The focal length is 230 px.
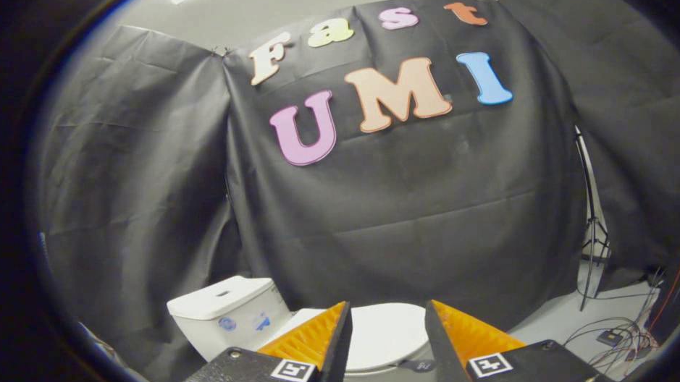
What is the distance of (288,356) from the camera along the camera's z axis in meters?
0.083

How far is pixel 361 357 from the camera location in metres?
0.381

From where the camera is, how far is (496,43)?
2.105 feet

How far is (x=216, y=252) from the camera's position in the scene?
2.843 feet

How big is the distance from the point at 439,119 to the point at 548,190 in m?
0.508

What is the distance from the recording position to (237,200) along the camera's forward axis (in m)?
0.989

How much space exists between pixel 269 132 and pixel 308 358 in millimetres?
1041

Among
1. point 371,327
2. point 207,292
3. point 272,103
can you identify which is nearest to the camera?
point 371,327

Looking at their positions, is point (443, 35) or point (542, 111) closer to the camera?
point (542, 111)

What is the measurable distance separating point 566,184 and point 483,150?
0.391 metres

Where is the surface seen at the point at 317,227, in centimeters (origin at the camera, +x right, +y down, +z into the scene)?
(-9.0, 15.9, 89.1)

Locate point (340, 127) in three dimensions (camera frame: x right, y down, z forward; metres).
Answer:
(-0.005, -0.277, 0.866)

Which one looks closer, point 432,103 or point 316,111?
point 432,103

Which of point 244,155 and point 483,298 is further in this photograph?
point 244,155

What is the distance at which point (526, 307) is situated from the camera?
0.597m

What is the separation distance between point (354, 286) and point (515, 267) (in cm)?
62.4

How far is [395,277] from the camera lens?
2.552 ft

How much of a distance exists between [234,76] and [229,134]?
46.6 centimetres

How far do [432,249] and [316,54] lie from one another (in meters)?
1.106

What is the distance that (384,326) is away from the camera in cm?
50.5

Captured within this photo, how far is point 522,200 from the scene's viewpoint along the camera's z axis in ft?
2.021

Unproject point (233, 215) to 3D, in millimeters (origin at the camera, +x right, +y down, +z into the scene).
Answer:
(-495, 122, 983)

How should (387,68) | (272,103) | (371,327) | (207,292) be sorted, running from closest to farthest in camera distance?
(371,327) < (207,292) < (387,68) < (272,103)
